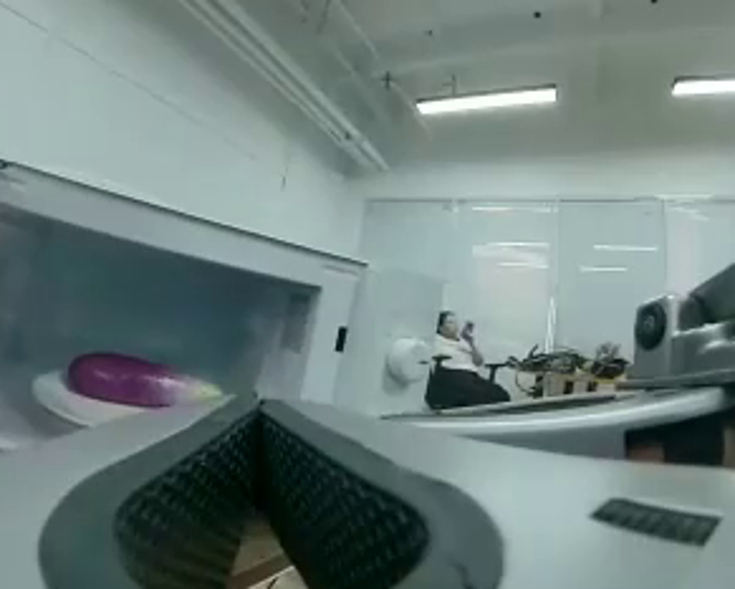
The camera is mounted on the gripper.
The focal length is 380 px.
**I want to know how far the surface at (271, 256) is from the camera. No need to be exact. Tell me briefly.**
0.3 metres, roughly.

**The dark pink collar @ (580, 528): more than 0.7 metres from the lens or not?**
I can't see the dark pink collar here.

